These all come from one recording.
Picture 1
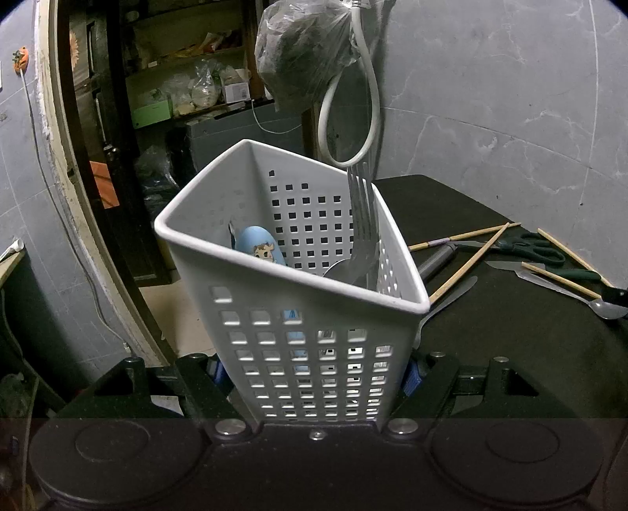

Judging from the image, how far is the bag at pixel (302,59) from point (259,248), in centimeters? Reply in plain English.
Point (259,248) lies at a distance from the bag at pixel (302,59) of about 53.9 cm.
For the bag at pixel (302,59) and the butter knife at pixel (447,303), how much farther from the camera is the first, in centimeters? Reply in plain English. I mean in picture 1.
Measured from the camera, the bag at pixel (302,59) sits behind the butter knife at pixel (447,303) by 20.0 cm.
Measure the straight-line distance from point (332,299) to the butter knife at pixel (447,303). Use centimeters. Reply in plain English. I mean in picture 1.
In the real scene, point (332,299) and the butter knife at pixel (447,303) are separated by 24.2 cm, point to point.
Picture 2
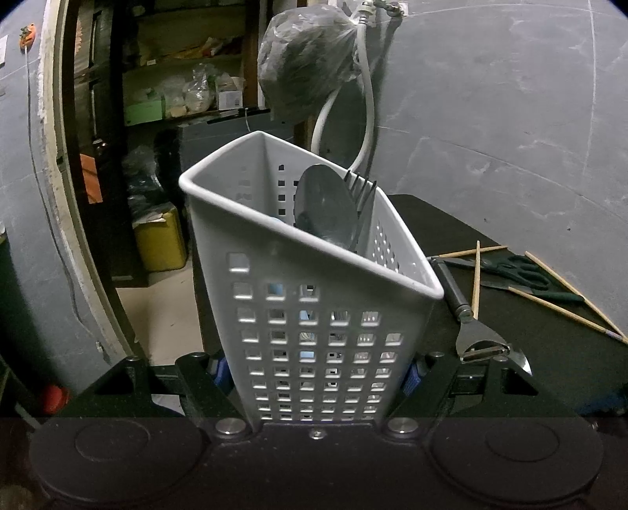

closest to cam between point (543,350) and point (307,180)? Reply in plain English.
Between point (543,350) and point (307,180), the lens is nearest to point (307,180).
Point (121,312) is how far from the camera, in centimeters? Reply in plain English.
From the lens, point (121,312) is about 87.2 cm away.
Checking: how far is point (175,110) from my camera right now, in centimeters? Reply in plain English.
The camera is separated from point (175,110) by 151.1 cm.
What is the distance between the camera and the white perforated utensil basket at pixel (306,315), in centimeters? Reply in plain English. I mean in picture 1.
Along the camera's viewing axis, the white perforated utensil basket at pixel (306,315) is 8.7 cm out.
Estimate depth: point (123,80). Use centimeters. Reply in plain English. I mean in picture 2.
Point (123,80) lies at roughly 125.9 cm from the camera.
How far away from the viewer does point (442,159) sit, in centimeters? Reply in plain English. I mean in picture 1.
Point (442,159) is at a depth of 54.8 cm.
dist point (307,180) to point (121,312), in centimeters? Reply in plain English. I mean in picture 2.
Point (121,312) lies at a distance from point (307,180) of about 101.4 cm.
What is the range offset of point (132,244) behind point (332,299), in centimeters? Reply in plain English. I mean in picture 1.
Compared with point (332,299), point (132,244) is farther from the lens by 135.2 cm.
